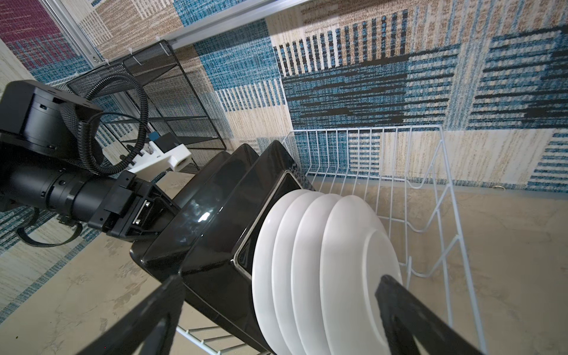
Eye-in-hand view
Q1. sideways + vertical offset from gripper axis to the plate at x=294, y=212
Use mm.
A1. 15 mm to the right, 57 mm down.

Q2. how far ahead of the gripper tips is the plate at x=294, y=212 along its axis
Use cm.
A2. 13.5 cm.

